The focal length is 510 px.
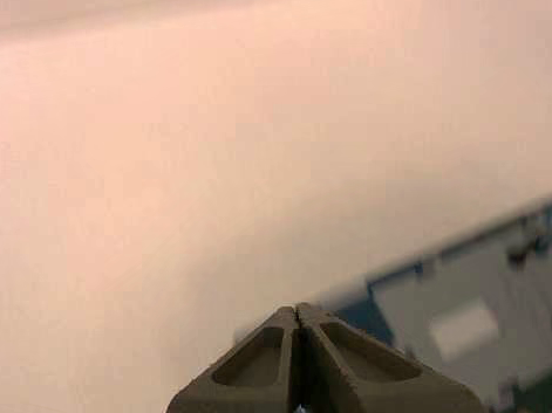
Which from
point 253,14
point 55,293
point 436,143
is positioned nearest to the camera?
point 55,293

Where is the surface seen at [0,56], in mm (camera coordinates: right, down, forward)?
(-291, -158, 535)

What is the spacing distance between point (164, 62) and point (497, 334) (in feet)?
1.372

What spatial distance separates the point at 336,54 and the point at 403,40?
3.37 inches

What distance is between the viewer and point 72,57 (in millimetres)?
543

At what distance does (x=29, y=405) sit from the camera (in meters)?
0.375

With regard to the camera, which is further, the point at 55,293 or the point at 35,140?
the point at 35,140

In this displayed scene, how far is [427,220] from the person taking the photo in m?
0.491

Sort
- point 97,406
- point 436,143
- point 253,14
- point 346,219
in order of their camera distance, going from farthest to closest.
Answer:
1. point 253,14
2. point 436,143
3. point 346,219
4. point 97,406

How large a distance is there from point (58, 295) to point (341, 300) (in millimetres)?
239

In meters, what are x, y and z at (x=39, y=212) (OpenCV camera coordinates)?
(-0.215, 0.006, 0.454)

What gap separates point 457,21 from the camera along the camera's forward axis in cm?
63.1

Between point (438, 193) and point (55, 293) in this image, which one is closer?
point (55, 293)

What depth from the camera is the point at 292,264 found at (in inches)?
17.89

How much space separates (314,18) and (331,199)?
0.801 ft

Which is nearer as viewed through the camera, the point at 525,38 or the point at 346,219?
the point at 346,219

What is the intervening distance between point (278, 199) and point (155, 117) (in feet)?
0.502

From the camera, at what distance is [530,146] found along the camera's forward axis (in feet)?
1.798

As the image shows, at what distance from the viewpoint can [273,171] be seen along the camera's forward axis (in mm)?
500

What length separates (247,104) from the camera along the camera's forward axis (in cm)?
53.7

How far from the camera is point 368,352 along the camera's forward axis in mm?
99

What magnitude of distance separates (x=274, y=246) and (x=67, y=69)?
29.3 cm

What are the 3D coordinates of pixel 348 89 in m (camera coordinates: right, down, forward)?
(0.078, -0.126, 0.561)
